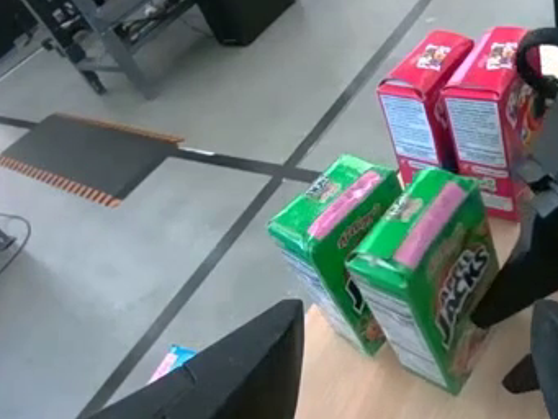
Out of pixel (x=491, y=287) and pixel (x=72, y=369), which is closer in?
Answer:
Comparing how far pixel (x=491, y=287) and pixel (x=72, y=369) are from the camera, the nearer is pixel (x=491, y=287).
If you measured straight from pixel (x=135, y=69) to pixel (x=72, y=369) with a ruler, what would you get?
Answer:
The distance of pixel (x=135, y=69) from pixel (x=72, y=369) is about 2.04 m.
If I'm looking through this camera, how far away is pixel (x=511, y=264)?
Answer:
The scene depth at pixel (x=511, y=264) is 0.28 m.
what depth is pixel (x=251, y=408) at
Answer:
The scene depth at pixel (x=251, y=408) is 0.08 m.
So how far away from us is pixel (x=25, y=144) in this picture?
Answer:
From the look of it, pixel (x=25, y=144) is 3.75 m from the camera.
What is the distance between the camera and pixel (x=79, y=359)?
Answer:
Along the camera's viewing axis, pixel (x=79, y=359) is 2.06 m out.
